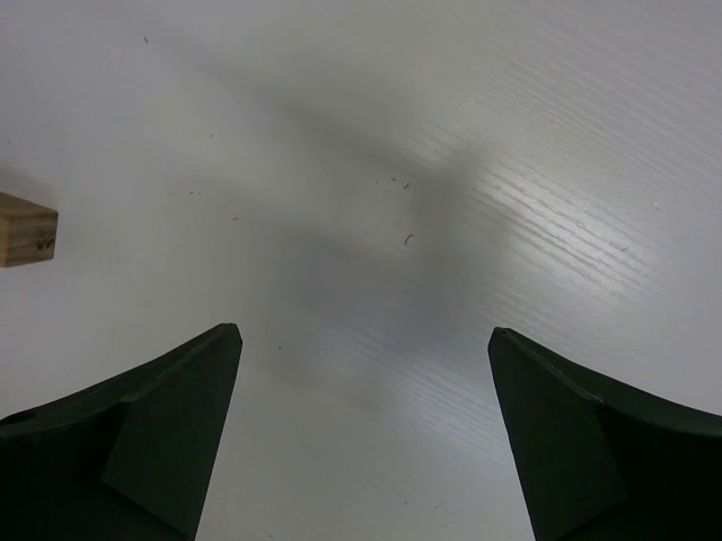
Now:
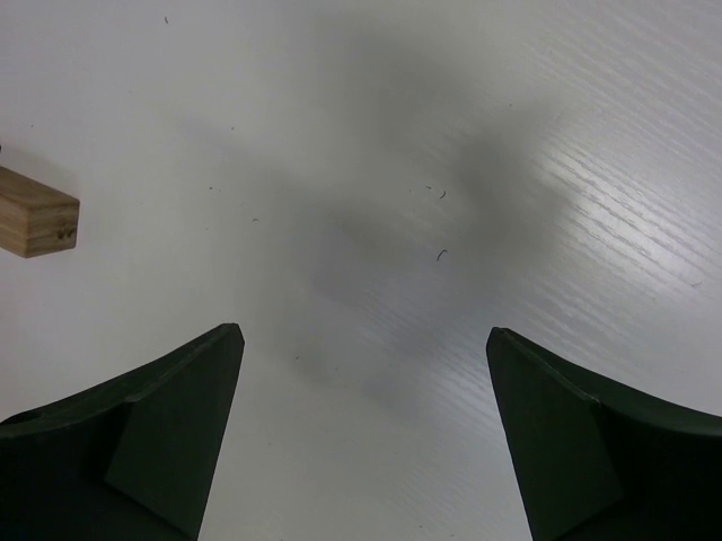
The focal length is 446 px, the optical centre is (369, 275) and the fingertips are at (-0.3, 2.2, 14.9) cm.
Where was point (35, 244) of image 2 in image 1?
[15, 254]
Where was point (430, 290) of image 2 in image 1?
[397, 297]
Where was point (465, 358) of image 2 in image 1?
[432, 360]
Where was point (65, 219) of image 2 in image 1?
[44, 230]
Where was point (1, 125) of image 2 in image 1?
out of view
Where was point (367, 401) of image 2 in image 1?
[345, 401]
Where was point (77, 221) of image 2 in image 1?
[55, 233]
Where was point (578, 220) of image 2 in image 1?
[521, 237]
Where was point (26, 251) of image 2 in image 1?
[6, 261]
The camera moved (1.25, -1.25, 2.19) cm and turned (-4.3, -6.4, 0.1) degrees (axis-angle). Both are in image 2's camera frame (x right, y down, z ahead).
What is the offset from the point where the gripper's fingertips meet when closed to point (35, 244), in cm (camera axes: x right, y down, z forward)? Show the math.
Match in image 1: (15, 254)
Lens distortion: small
Corrected for the turn = (15, 254) rotated by (4.3, 6.4, -0.1) degrees = (88, 224)
Shift in x = 88 - 35 = 53 px
Pixels from centre = 88 - 369 = -281 px
Depth = (focal length * move right - pixels from centre * move ahead) / shift = (446 * 1.25 - (-281) * 2.19) / 53 = (557.5 - (-615.39)) / 53 = 1172.89 / 53 = 22.1 cm
Right of the camera ≈ -16.8 cm
Down from the camera ≈ -1.6 cm
Offset = (right, down, depth) - fingertips = (-16.8, -1.6, 22.1) - (-0.3, 2.2, 14.9) = (-16.5, -3.8, 7.2) cm
Between the fingers? no
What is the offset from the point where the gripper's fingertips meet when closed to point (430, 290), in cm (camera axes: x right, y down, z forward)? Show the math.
Match in image 1: (397, 297)
Lens distortion: small
Corrected for the turn = (397, 297) rotated by (4.3, 6.4, -0.1) degrees = (448, 263)
Shift in y = 263 - 290 = -27 px
Pixels from centre = 263 - 275 = -12 px
Depth = (focal length * move down - pixels from centre * move ahead) / shift = (446 * (-1.25) - (-12) * 2.19) / (-27) = (-557.5 - (-26.28)) / (-27) = -531.22 / (-27) = 19.7 cm
Right of the camera = (x - centre x) * depth / focal length = (430 - 369) * 19.7 / 446 = 2.7 cm
Down from the camera = (y - centre y) * depth / focal length = (290 - 275) * 19.7 / 446 = 0.7 cm
Offset = (right, down, depth) - fingertips = (2.7, 0.7, 19.7) - (-0.3, 2.2, 14.9) = (3.0, -1.5, 4.8) cm
Between the fingers? no
